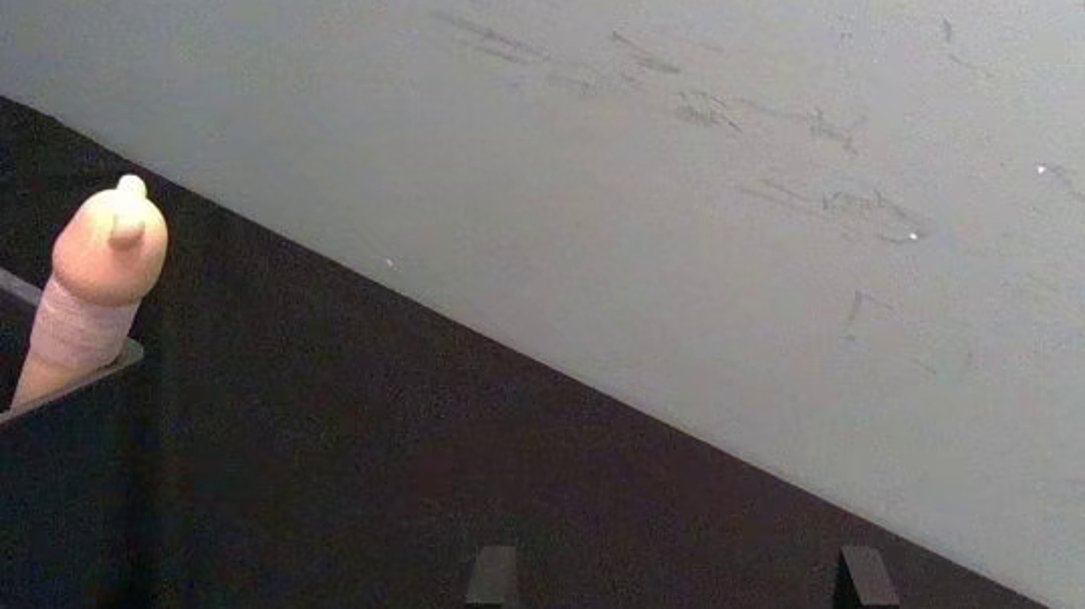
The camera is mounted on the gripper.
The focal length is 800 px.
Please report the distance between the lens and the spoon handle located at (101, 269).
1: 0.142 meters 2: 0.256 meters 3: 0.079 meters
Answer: 1
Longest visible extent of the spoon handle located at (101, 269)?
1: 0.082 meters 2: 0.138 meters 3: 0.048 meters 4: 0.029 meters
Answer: 3
